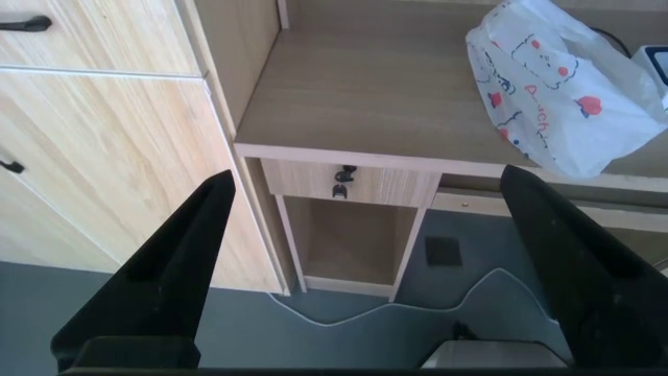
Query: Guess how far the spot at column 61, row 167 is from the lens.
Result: 0.524 metres
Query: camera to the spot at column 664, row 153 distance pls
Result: 0.433 metres
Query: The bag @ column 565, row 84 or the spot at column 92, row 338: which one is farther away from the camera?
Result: the bag @ column 565, row 84
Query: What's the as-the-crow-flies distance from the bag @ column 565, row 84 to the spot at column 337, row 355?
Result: 0.776 metres
